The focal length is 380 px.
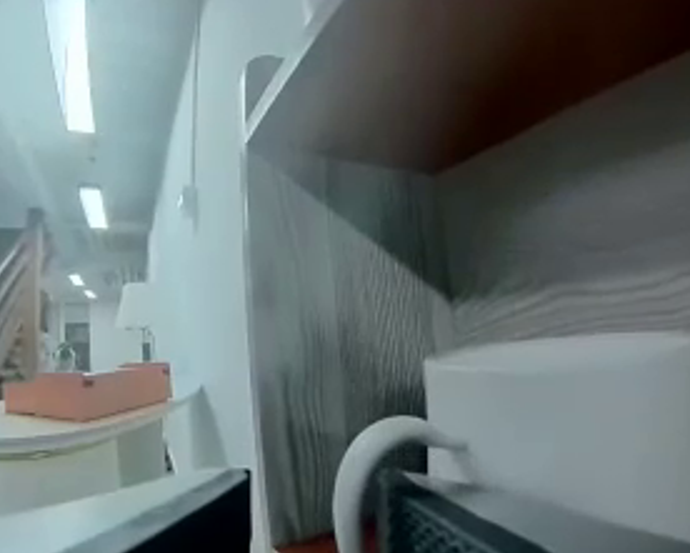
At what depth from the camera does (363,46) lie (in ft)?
0.418

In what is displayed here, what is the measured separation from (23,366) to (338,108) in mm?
4485

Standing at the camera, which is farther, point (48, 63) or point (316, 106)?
point (48, 63)

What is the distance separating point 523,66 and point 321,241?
0.127 metres

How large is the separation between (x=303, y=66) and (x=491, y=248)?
0.141 metres

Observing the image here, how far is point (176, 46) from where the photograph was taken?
6.850ft

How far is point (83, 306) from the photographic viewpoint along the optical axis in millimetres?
3606

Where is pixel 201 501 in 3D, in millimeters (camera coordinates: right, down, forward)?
(-31, 50, 72)

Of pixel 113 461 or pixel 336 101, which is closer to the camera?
pixel 336 101

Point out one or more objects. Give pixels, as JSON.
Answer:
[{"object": "cup", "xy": [578, 431]}]

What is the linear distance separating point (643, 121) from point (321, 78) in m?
0.141

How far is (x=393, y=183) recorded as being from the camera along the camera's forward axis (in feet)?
0.774

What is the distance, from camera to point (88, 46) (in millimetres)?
1526

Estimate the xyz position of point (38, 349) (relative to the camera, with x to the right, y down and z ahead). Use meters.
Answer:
(-3.281, 0.770, 3.287)

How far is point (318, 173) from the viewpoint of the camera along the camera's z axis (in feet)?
0.682

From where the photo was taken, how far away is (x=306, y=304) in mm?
191

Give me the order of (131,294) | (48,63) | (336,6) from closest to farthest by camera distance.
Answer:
(336,6)
(131,294)
(48,63)

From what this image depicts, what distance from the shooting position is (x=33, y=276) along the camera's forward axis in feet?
10.968
